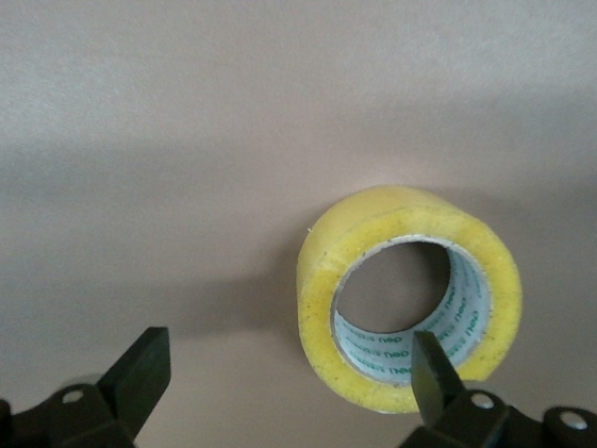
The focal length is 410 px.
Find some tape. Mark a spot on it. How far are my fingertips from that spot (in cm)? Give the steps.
Where the fingertips would meet: pixel (291, 353), depth ~ 16.4 cm
Tape: pixel (364, 365), depth ~ 20.4 cm
Forward = object depth - fingertip depth = 20.4 - 16.4 = 4.0 cm
Right of the fingertips ~ 3.4 cm
Down from the fingertips ~ 2.1 cm
Total distance = sqrt(forward**2 + right**2 + down**2) = sqrt(4.0**2 + 3.4**2 + 2.1**2) = 5.7 cm
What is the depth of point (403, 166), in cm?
23.0
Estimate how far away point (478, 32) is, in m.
0.219
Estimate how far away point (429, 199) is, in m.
0.198
